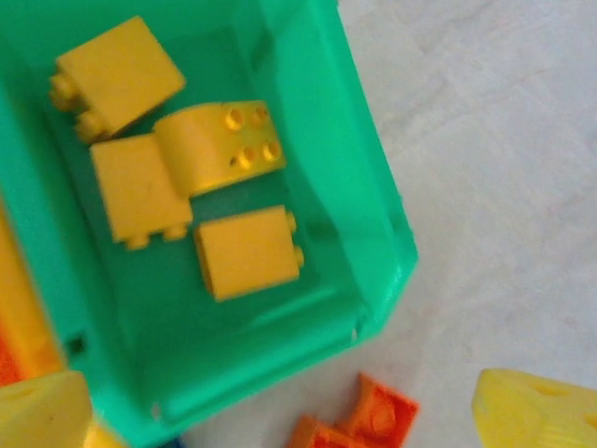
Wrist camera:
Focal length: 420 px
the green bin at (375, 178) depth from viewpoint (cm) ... 15.2
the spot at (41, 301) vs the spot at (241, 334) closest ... spot at (41, 301)
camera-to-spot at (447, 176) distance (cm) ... 25.5
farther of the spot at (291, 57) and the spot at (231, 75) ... spot at (231, 75)
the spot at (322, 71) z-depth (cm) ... 15.3
